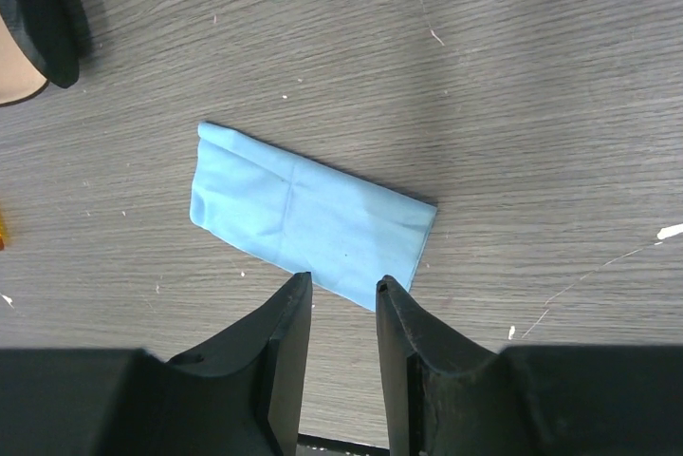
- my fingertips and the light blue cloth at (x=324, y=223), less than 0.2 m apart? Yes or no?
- Yes.
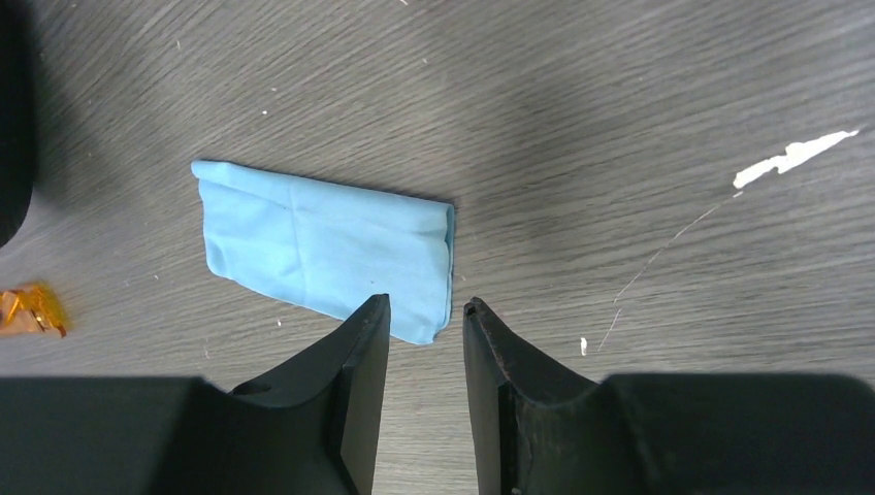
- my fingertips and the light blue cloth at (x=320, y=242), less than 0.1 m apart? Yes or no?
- Yes.
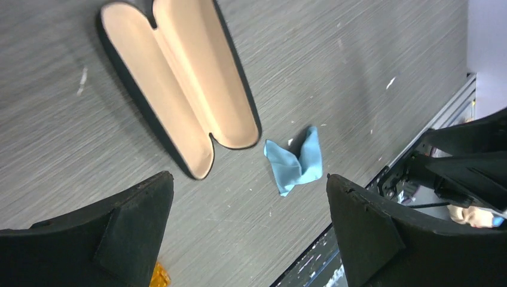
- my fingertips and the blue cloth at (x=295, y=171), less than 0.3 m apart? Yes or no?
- Yes.
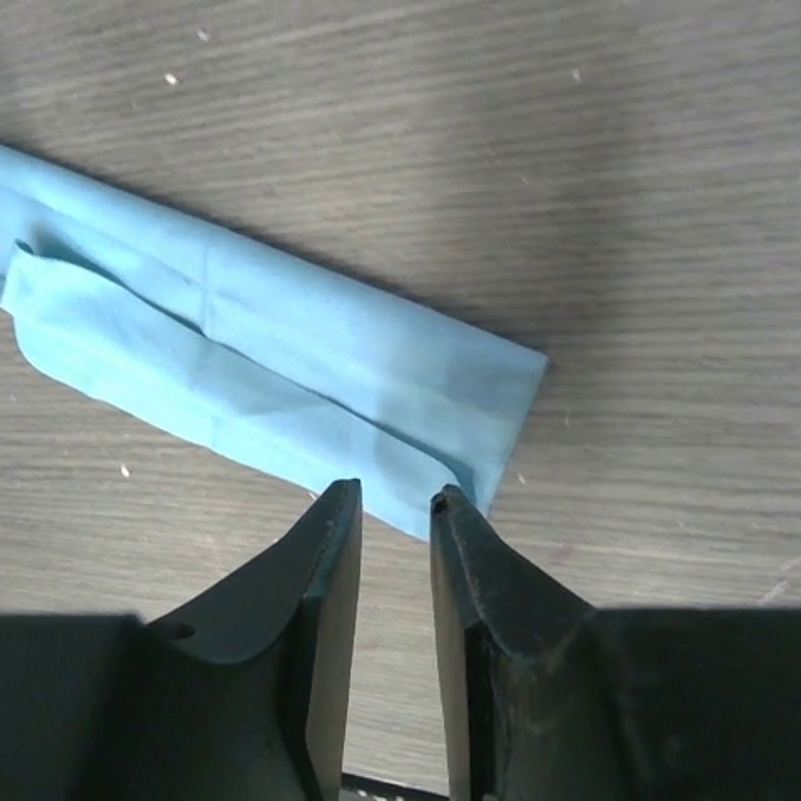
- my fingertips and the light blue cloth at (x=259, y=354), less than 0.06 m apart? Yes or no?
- Yes.
